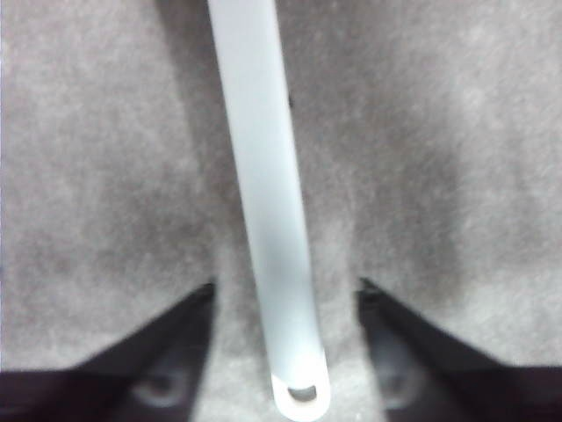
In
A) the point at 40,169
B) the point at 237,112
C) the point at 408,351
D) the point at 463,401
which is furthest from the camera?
the point at 40,169

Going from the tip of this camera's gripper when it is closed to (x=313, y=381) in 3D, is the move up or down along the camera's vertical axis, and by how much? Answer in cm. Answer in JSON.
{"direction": "down", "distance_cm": 3.1}

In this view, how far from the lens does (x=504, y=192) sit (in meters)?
0.144

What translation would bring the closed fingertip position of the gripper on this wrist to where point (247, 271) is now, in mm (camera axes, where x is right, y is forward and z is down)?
(-14, 9, -6)

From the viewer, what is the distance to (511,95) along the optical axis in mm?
143

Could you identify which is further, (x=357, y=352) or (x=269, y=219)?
(x=357, y=352)

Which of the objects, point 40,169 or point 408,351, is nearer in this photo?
point 408,351

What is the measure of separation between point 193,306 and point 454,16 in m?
0.131

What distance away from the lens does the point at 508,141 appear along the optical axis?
14.4 cm

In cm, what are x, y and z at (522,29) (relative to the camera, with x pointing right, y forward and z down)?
(8.4, 14.2, -6.5)

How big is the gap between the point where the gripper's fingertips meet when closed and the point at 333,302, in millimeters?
21

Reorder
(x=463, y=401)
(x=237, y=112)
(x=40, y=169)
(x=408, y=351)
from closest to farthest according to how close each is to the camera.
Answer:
(x=463, y=401)
(x=408, y=351)
(x=237, y=112)
(x=40, y=169)

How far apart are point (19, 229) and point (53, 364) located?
0.161 ft

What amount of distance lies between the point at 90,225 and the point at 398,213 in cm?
10.9

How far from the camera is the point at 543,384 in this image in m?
0.055

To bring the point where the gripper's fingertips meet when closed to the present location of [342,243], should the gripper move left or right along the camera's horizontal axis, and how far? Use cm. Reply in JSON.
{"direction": "right", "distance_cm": 2.0}

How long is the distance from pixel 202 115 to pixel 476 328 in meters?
0.125

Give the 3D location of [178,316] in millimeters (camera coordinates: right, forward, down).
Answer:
(-28, 103, 27)

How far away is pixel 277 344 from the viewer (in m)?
0.130

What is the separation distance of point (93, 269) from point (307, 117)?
9.2 centimetres

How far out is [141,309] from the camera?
14.1 cm

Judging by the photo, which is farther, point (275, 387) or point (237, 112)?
point (275, 387)

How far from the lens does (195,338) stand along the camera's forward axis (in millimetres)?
107

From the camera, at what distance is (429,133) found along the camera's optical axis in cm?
14.3

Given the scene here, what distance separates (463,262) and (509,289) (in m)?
0.020

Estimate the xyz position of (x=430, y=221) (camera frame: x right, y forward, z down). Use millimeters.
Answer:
(51, 144, 4)

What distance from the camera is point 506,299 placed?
0.146 metres
